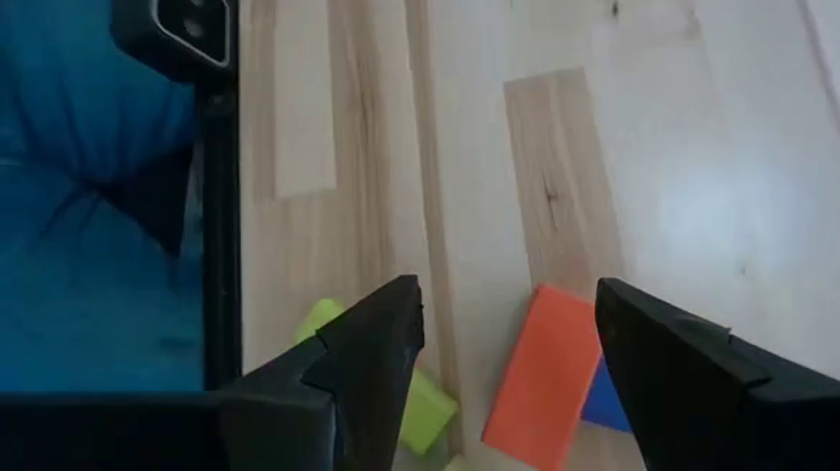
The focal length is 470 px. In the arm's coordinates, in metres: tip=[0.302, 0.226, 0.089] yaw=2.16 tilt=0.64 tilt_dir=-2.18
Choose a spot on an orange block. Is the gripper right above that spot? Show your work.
Orange block: pixel (543, 380)
Where the gripper would land: (540, 304)
Error right in the image ≈ 0.001 m
Error up in the image ≈ -0.026 m
Image right, in the arm's axes = (cos(yaw), sin(yaw)) = (cos(2.16), sin(2.16)) = (-0.556, 0.831)
Image up, in the arm's axes = (-sin(yaw), cos(yaw)) = (-0.831, -0.556)
Move = error right · image right + error up · image up = 0.001 · (-0.556, 0.831) + (-0.026) · (-0.831, -0.556) = (0.021, 0.015) m
New position = tip + move = (0.302, 0.226) + (0.021, 0.015) = (0.323, 0.241) m
Distance to move = √(0.021² + 0.015²) = 0.026 m
Lined up (within 0.02 m)? 0.026 ≥ 0.02, so no
